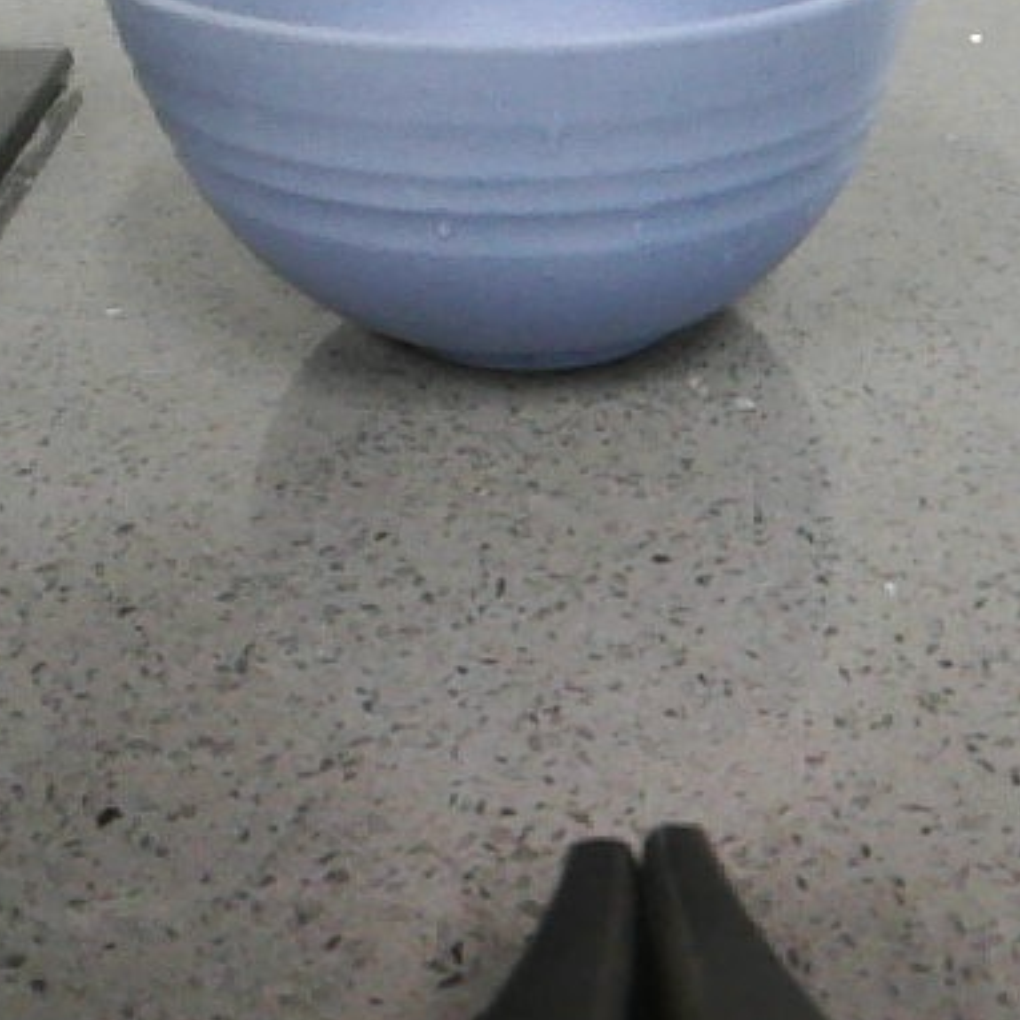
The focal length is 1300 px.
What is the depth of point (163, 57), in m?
0.209
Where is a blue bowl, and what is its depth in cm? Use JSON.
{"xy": [515, 153], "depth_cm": 19.5}
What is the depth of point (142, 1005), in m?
0.146
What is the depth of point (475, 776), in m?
0.173
